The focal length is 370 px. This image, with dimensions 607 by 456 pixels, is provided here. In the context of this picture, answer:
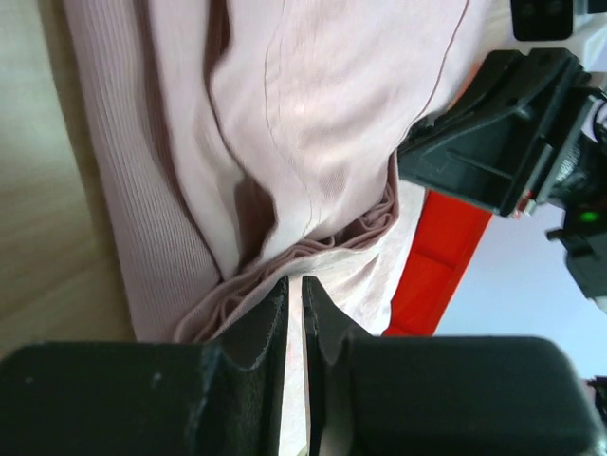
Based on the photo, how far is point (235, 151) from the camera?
91 mm

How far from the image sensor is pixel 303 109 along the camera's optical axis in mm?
107

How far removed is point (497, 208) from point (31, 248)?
0.789ft

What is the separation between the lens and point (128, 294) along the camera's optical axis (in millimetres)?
83

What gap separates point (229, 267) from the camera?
4.33 inches

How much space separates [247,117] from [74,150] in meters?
0.04

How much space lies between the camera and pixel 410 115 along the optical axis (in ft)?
0.58

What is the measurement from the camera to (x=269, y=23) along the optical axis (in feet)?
0.27

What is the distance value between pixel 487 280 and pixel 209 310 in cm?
81.9

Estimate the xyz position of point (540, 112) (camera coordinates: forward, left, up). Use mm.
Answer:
(222, -142, 71)

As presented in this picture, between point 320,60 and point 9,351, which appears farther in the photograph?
point 320,60

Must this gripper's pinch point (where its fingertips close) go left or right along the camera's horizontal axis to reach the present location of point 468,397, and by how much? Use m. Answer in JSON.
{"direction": "right", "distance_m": 0.017}

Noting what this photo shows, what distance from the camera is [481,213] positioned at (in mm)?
435

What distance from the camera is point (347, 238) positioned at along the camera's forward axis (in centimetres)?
17.5

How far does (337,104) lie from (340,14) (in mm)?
26

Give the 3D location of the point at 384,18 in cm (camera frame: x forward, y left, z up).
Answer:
(12.4, -2.7, 7.1)

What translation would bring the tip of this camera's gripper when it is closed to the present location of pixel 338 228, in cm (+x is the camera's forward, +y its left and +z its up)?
(1.0, -1.8, 1.9)

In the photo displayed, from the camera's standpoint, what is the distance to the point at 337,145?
129mm

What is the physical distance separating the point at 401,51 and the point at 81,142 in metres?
0.12

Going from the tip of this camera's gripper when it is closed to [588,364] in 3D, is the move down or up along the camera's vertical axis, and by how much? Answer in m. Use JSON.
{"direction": "down", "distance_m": 0.253}

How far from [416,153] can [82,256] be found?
0.18 metres

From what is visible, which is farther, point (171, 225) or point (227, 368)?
point (171, 225)

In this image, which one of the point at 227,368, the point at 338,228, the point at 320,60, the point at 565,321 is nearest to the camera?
the point at 227,368

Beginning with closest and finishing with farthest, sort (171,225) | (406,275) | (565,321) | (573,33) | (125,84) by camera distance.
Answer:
1. (125,84)
2. (171,225)
3. (573,33)
4. (406,275)
5. (565,321)

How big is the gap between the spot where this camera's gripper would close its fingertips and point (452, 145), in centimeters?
13.1

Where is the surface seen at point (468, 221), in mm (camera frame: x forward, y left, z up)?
(448, -198, 10)

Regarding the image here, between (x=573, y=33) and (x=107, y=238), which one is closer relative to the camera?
(x=107, y=238)
